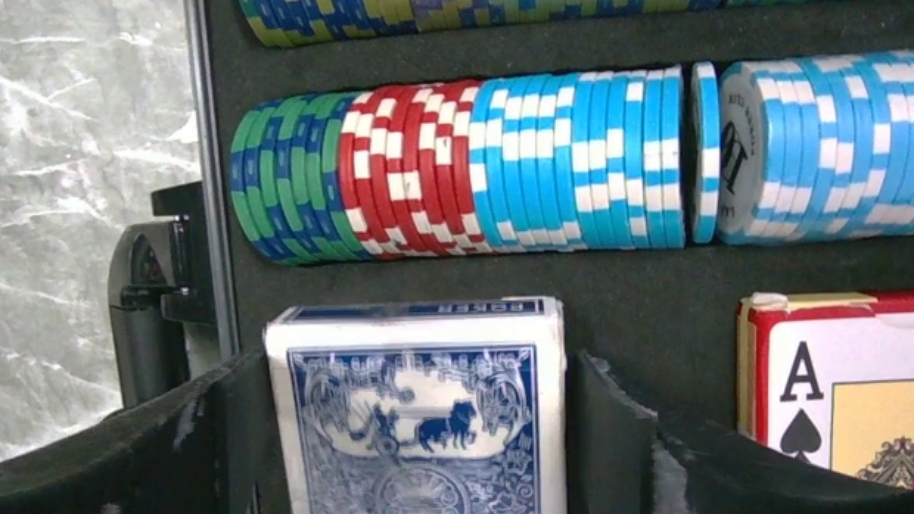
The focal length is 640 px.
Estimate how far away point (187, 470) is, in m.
0.102
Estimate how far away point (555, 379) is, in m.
0.146
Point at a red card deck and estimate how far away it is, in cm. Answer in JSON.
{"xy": [897, 380], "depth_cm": 13.8}
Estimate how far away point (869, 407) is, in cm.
13.9
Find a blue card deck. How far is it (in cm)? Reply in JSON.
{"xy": [419, 386], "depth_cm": 14.7}
